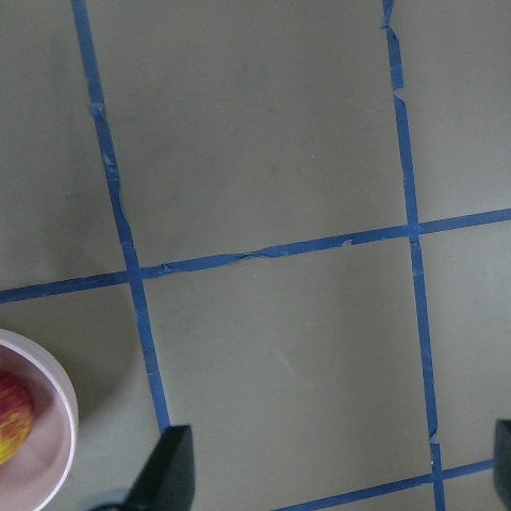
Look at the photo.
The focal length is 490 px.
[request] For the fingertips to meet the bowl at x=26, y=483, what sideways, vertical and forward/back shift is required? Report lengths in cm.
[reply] The bowl is 22.8 cm left, 13.9 cm down and 20.9 cm forward.
